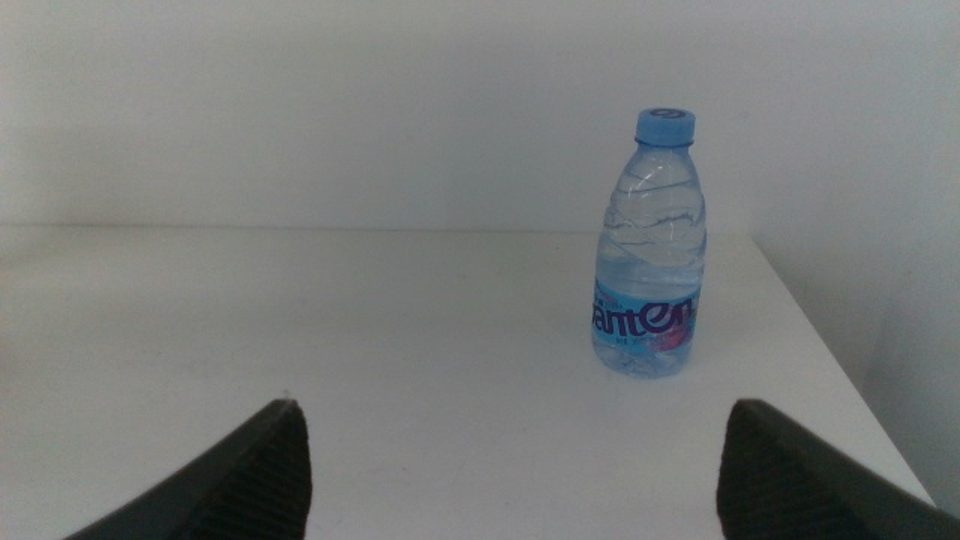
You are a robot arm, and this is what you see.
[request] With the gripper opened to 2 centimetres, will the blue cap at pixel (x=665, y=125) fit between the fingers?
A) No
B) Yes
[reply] A
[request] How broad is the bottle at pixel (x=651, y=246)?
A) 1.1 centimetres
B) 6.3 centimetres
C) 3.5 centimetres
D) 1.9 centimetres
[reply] B
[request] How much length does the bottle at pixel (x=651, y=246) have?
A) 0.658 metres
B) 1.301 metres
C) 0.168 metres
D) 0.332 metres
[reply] C
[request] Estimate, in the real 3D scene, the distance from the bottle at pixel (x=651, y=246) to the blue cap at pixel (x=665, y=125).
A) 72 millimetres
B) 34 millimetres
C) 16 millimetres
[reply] A
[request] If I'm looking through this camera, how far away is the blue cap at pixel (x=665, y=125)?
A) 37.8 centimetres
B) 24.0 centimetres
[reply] A
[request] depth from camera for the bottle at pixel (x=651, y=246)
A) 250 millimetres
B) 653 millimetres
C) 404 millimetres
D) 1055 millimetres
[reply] C
